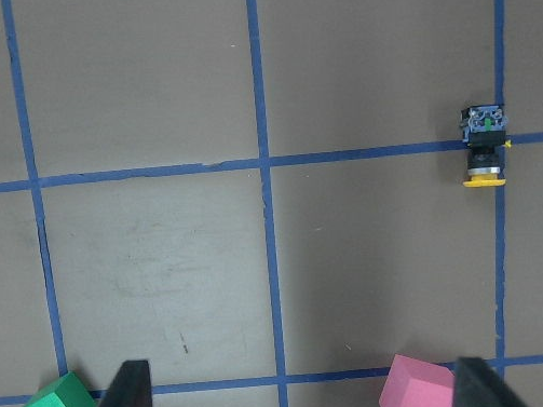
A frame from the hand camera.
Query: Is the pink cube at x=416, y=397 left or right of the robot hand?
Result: right
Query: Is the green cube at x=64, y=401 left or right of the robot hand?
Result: left
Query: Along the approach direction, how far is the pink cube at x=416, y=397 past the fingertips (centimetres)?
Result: 30.4
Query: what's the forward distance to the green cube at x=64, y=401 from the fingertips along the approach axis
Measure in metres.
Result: 0.320
